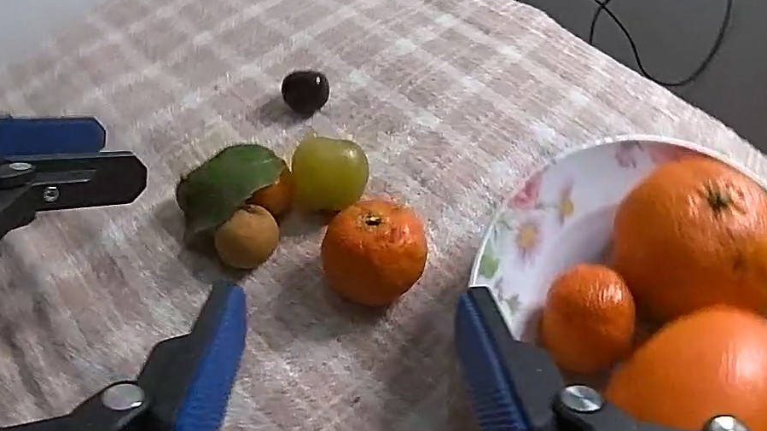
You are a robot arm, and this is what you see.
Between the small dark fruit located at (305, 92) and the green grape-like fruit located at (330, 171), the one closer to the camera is the green grape-like fruit.
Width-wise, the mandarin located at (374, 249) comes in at 4.2 centimeters.
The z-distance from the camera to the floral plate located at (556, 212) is 19.3 centimeters.
